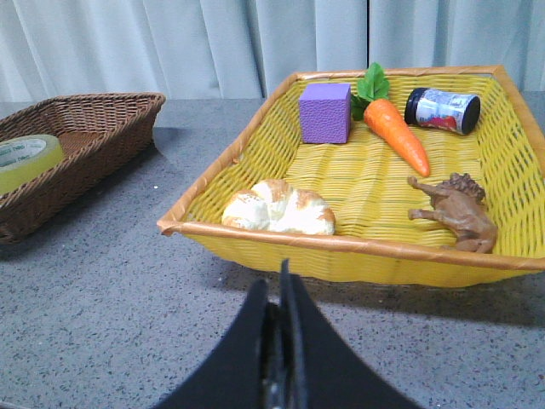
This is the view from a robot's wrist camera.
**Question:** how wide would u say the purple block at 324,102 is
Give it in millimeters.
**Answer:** Probably around 62 millimetres.

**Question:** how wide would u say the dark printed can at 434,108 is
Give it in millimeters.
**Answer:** Probably around 44 millimetres.

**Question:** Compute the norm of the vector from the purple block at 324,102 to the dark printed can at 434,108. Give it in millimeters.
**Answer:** approx 136 millimetres

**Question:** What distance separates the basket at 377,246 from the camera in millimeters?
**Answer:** Close to 278 millimetres.

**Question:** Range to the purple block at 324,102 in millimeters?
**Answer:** The purple block at 324,102 sits about 517 millimetres away.

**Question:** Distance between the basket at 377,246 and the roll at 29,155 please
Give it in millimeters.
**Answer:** Estimated: 445 millimetres.

